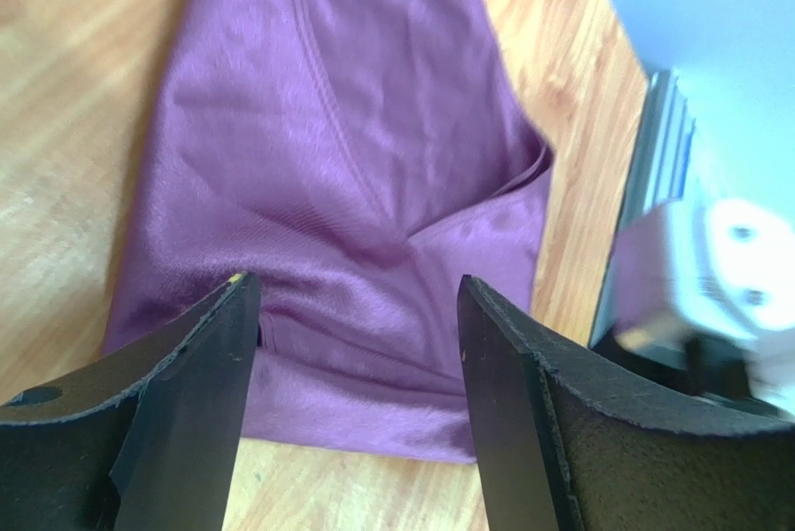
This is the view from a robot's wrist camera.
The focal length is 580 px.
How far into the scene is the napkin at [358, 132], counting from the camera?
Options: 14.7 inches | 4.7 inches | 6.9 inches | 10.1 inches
10.1 inches
